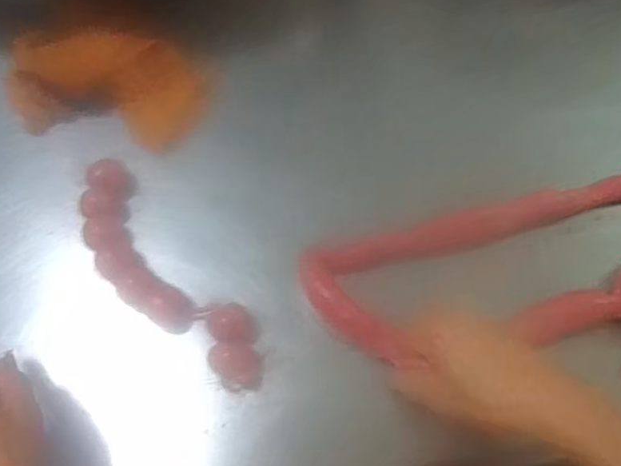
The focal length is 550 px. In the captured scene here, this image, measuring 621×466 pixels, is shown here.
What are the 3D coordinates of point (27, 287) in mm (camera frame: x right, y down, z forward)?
(-269, 52, 502)

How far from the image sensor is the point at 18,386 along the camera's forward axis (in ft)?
1.24

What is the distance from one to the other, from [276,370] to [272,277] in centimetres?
8.9

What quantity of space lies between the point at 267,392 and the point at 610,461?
25.1 cm

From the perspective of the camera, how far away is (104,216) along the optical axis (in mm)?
504

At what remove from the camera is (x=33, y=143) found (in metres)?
0.56

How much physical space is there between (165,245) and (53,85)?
20.0cm

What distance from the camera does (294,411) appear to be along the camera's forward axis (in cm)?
46.6

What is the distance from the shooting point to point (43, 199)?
1.772ft

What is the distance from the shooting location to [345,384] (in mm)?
474

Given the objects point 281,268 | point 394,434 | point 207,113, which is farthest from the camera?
point 207,113

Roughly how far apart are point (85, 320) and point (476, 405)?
1.175 feet

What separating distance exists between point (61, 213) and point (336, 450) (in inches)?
13.64

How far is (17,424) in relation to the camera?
337 mm

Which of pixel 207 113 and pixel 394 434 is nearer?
pixel 394 434

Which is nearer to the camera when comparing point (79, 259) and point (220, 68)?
point (79, 259)

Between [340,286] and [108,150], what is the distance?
285mm

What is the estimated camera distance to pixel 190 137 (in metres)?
0.58

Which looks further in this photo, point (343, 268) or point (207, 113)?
point (207, 113)

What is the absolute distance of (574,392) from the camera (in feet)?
1.17

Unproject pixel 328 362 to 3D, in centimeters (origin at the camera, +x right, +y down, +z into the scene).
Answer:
(1.3, 11.3, 47.7)

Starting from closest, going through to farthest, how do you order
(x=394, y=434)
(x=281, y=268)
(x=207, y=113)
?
(x=394, y=434)
(x=281, y=268)
(x=207, y=113)

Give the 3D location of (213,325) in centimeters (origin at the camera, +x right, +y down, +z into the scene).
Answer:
(-8.5, 8.1, 46.8)
